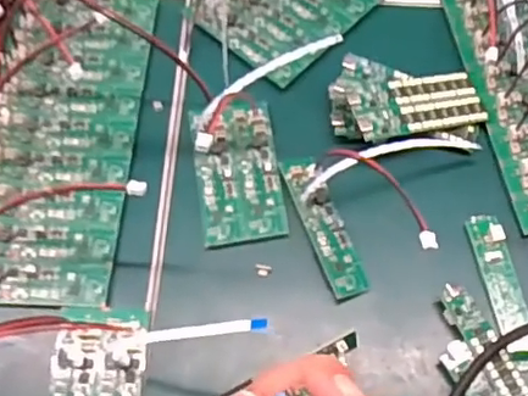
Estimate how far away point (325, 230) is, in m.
0.365
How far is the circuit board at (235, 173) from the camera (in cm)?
37.9
